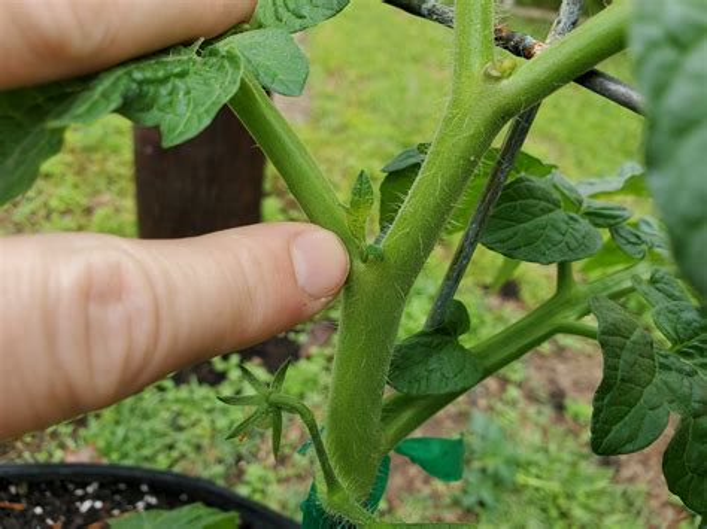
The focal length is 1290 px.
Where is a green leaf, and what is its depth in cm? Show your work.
Location: (163, 91)
Edges: (51, 116), (240, 73)
Size in the image = √((240 - 51)² + (116 - 73)²) = 194 px
Physical size ≈ 2.8 cm
Distance from the camera = focal length · physical size / size in the image = 1290 · 2.8 / 194 = 18.6 cm
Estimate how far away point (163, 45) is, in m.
0.191
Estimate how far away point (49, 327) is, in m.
0.175
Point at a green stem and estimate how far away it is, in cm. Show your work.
Location: (506, 350)
Edges: (384, 431), (646, 267)
Size in the image = √((646 - 384)² + (431 - 267)²) = 309 px
Physical size ≈ 5.9 cm
Distance from the camera = focal length · physical size / size in the image = 1290 · 5.9 / 309 = 24.6 cm
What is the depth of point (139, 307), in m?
0.182
